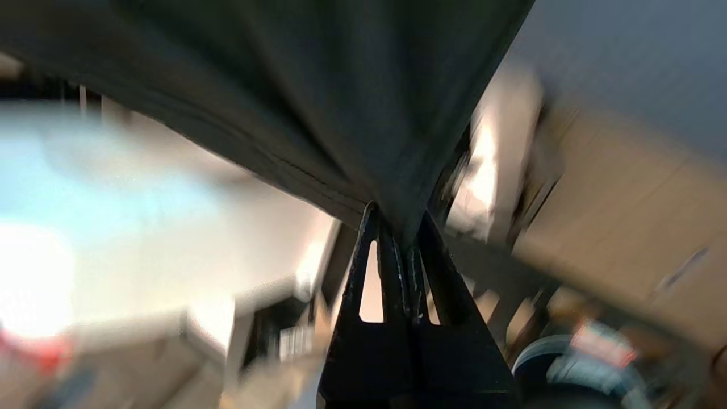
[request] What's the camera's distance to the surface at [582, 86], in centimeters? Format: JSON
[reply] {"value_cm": 22.6}
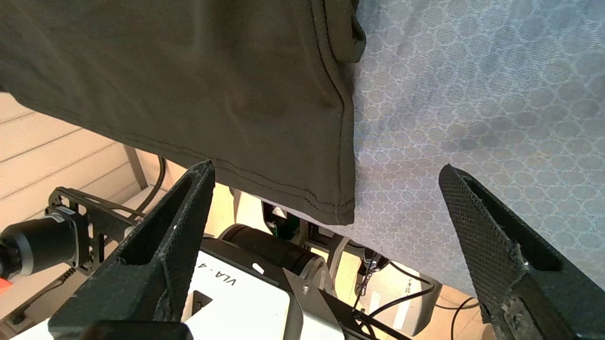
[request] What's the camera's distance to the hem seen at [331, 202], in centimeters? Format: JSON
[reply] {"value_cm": 18.0}
